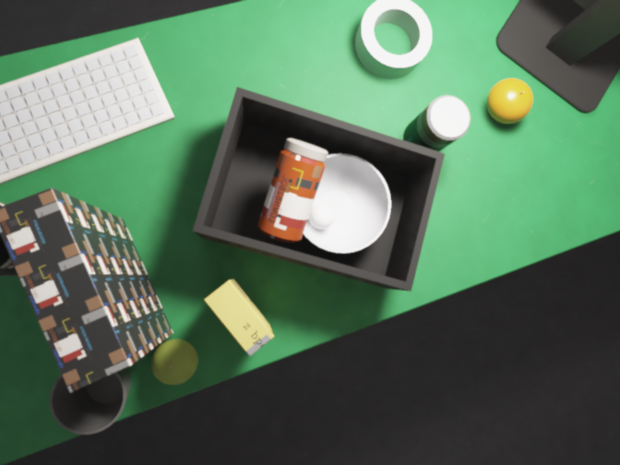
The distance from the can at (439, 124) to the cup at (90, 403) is 0.624 metres.
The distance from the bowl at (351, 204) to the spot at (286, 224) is 0.164 metres.
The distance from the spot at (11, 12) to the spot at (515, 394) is 1.794 metres.
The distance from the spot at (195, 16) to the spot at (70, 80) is 0.209 metres.
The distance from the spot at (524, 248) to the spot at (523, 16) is 0.405 metres.
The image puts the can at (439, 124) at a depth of 0.704 metres.
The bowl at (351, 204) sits 0.798 metres from the camera.
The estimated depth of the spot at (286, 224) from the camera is 0.668 metres.
